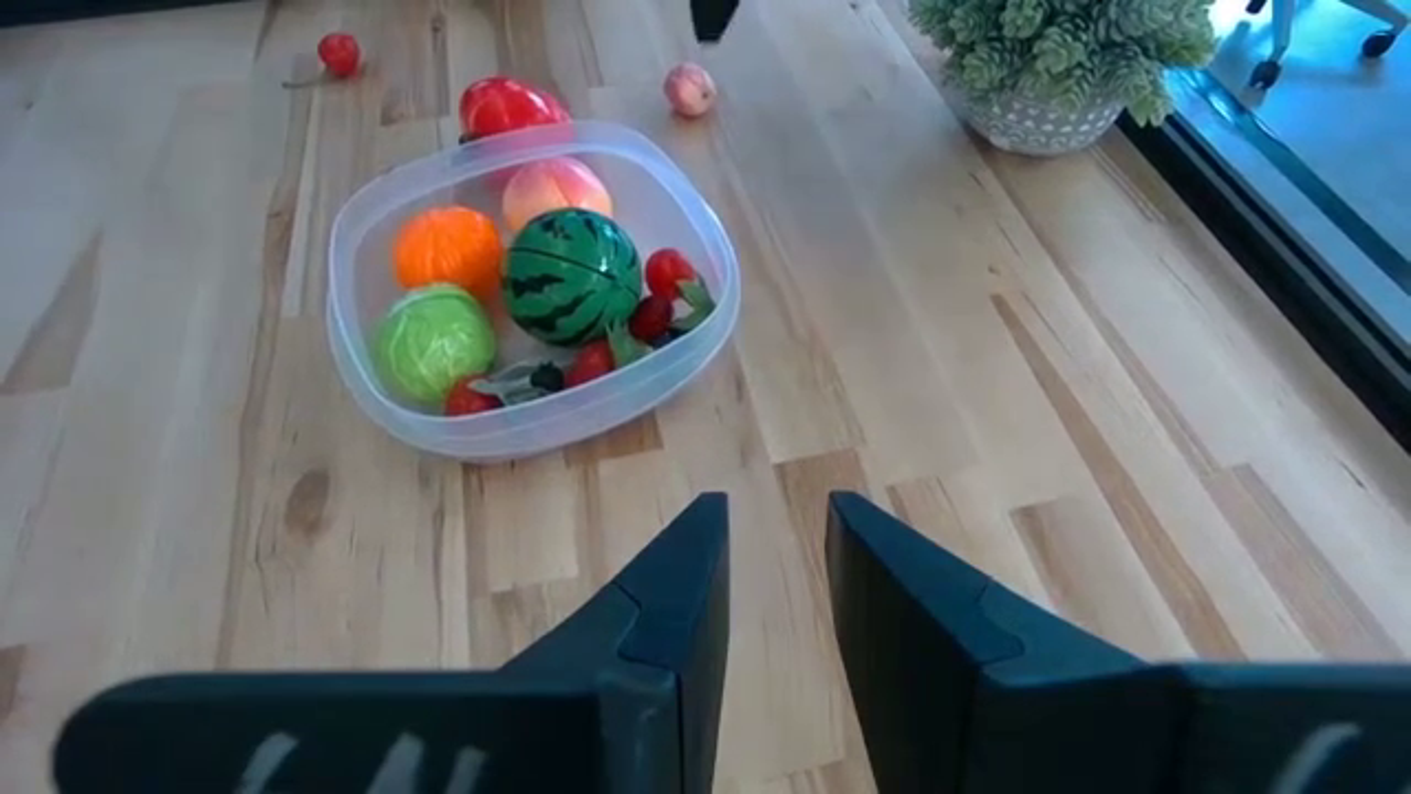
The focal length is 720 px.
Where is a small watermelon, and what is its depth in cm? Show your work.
Pixel: (569, 263)
Opposite edges: (572, 208), (572, 345)
Size in the image = 345 - 208 = 137 px
Real size ~ 5.8 cm
Depth = focal length * real size / size in the image = 720 * 5.8 / 137 = 30.5 cm
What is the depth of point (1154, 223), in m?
0.403
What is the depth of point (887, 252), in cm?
38.9
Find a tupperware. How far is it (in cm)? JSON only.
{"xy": [664, 212], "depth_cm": 35.8}
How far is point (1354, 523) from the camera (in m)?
0.300
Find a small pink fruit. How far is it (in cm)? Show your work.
Pixel: (688, 87)
Opposite edges: (677, 65), (702, 114)
Size in the image = sqrt((702 - 677)**2 + (114 - 65)**2) = 55 px
Real size ~ 3.3 cm
Depth = focal length * real size / size in the image = 720 * 3.3 / 55 = 43.2 cm
